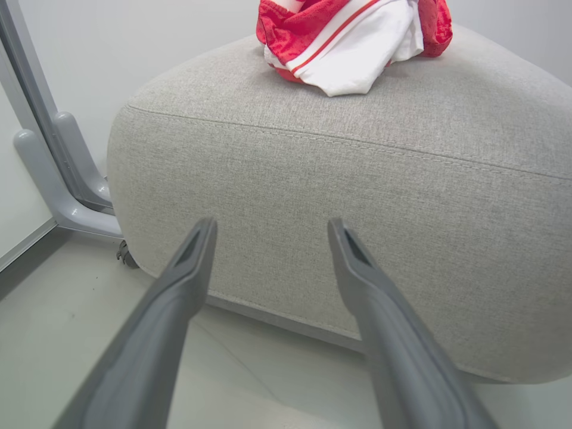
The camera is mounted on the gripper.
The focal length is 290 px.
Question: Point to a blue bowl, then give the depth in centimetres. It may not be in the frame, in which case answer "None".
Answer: None

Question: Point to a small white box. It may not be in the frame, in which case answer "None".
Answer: None

